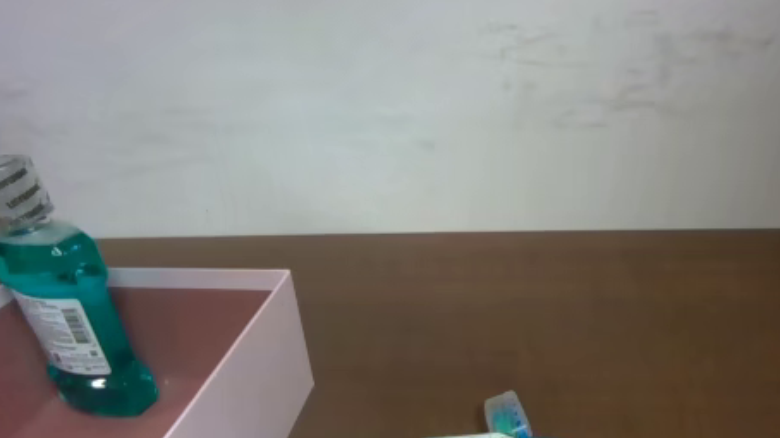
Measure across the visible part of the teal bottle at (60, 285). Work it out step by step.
Physical size ≈ 5.7 cm
Endpoints: (20, 307), (104, 262)
Apparent size = √((104 - 20)² + (307 - 262)²) = 95 px
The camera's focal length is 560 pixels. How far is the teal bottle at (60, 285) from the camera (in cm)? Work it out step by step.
Depth = focal length · physical size / apparent size = 560 · 5.7 / 95 = 33.6 cm
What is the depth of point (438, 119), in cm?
57.4
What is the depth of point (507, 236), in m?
0.618
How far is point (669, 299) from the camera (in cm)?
48.0
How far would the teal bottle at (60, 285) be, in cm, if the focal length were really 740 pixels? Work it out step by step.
Depth = focal length · physical size / apparent size = 740 · 5.7 / 95 = 44.4 cm
